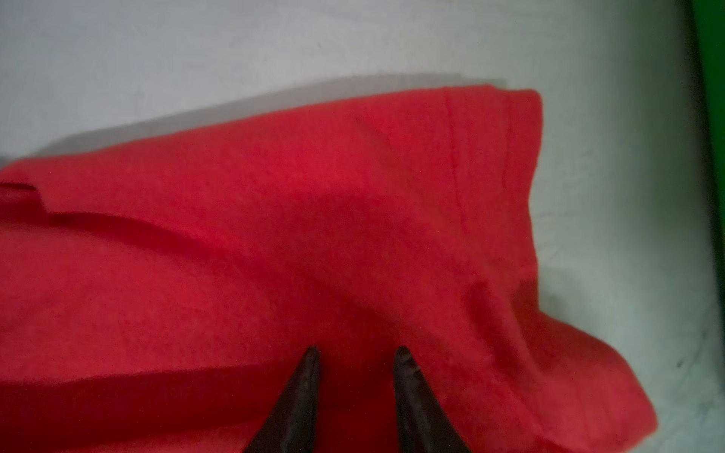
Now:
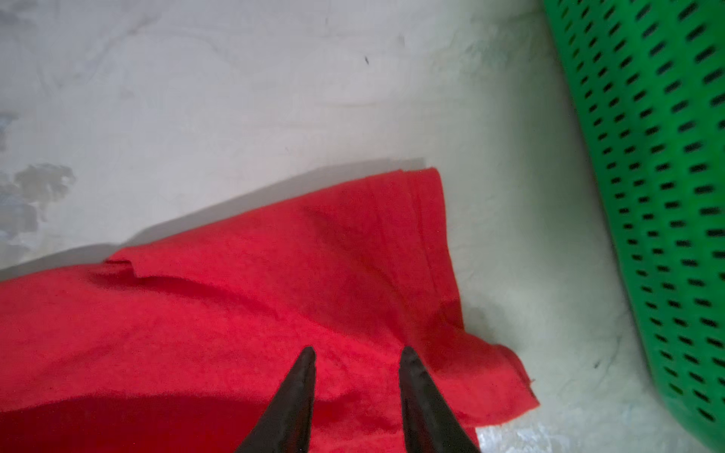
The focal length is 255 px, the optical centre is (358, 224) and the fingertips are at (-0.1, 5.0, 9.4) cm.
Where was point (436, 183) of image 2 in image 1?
[535, 110]
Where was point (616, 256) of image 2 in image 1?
[717, 239]
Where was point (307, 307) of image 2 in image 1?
[342, 270]
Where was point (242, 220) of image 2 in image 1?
[247, 128]
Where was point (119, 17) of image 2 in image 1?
out of view
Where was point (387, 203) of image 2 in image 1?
[468, 129]
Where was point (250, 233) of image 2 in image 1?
[259, 149]
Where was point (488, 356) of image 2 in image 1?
[602, 354]
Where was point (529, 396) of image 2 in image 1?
[649, 414]
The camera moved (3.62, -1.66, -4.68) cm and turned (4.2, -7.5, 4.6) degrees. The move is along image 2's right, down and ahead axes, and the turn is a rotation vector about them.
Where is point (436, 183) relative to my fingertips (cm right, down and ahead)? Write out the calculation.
In image 1: (535, 110)
Lens distortion: small
Without the rotation = (535, 110) rotated by (-4.2, 7.5, -4.6) degrees = (572, 105)
Parallax in x = 572 − 436 = 136 px
Pixels from centre = 572 − 358 = 214 px
Depth = (focal length × move right − pixels from centre × move ahead) ÷ parallax = (255 × 3.62 − 214 × (-4.68)) ÷ 136 = (923.1 − (-1001.52)) ÷ 136 = 1924.62 ÷ 136 = 14.2 cm
Right of the camera ≈ 4.3 cm
Down from the camera ≈ -2.1 cm
Offset = (right, down, depth) − fingertips = (4.3, -2.1, 14.2) − (-0.1, 5.0, 9.4) = (4.4, -7.1, 4.8) cm
Between the fingers? no
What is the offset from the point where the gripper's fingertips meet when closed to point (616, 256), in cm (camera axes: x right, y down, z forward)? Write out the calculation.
In image 1: (717, 239)
Lens distortion: small
Without the rotation = (717, 239) rotated by (-4.2, 7.5, -4.6) degrees = (842, 226)
Parallax in x = 842 − 616 = 226 px
Pixels from centre = 842 − 358 = 484 px
Depth = (focal length × move right − pixels from centre × move ahead) ÷ parallax = (255 × 3.62 − 484 × (-4.68)) ÷ 226 = (923.1 − (-2265.12)) ÷ 226 = 3188.22 ÷ 226 = 14.1 cm
Right of the camera = (x − centre x) × depth ÷ focal length = (616 − 358) × 14.1 ÷ 255 = 14.3 cm
Down from the camera = (y − centre y) × depth ÷ focal length = (256 − 224) × 14.1 ÷ 255 = 1.8 cm
Offset = (right, down, depth) − fingertips = (14.3, 1.8, 14.1) − (-0.1, 5.0, 9.4) = (14.4, -3.2, 4.7) cm
Between the fingers? no
